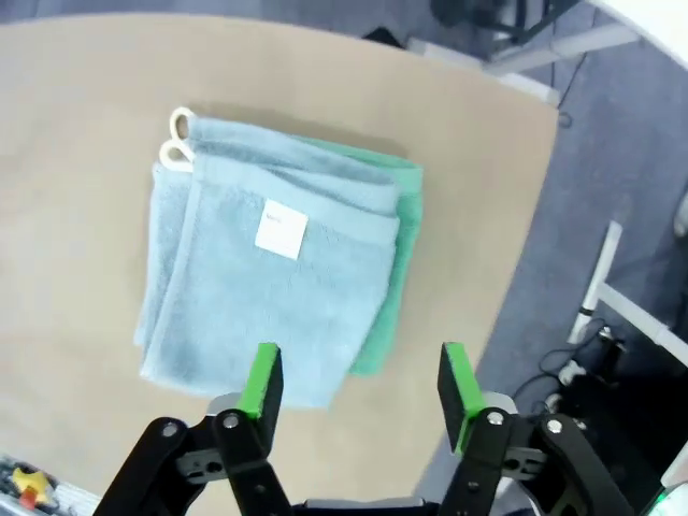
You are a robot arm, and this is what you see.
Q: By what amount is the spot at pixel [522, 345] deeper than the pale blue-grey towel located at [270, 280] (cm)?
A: 111.7 cm
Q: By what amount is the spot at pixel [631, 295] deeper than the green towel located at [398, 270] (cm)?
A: 106.3 cm
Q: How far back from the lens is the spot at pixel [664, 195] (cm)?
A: 120.6 cm
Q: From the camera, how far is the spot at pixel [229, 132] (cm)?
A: 26.8 cm
